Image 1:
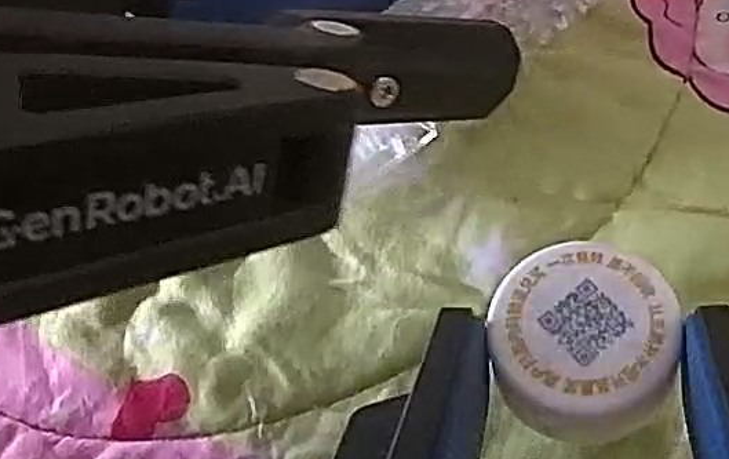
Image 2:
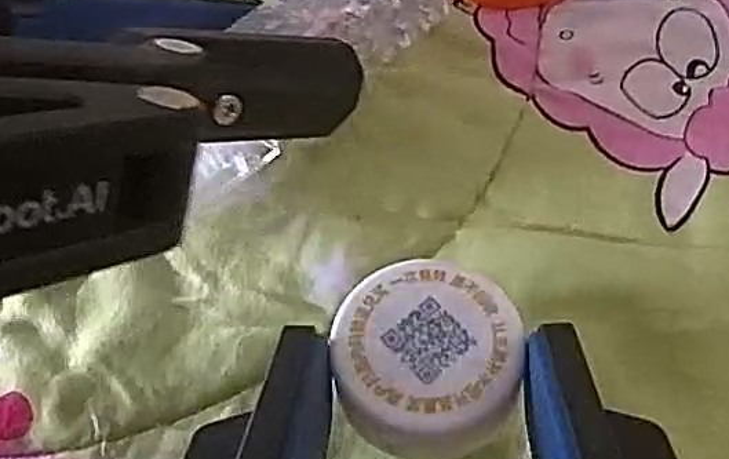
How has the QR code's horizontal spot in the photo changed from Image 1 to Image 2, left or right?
left
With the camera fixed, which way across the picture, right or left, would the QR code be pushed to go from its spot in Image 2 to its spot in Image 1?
right
